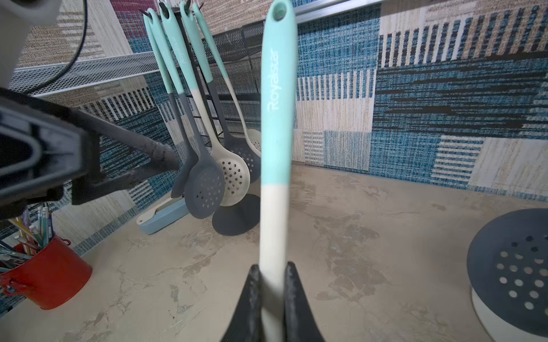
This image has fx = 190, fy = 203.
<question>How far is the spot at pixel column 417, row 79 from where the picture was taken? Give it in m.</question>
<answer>Somewhere near 0.409 m.</answer>
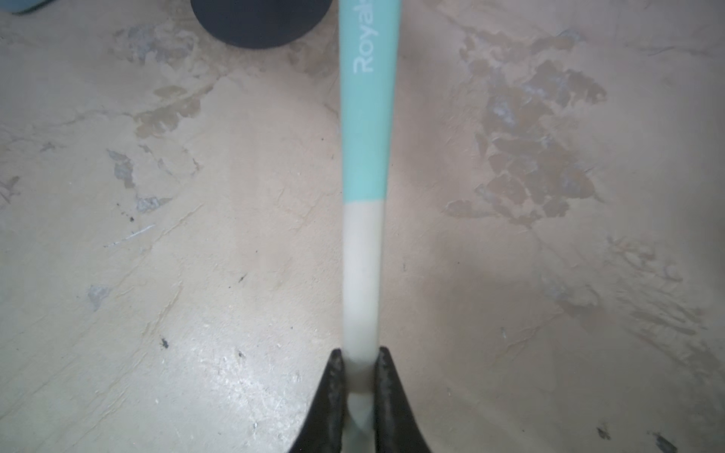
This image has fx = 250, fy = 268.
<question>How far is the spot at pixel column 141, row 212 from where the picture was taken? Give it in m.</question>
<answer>Somewhere near 0.202 m.</answer>
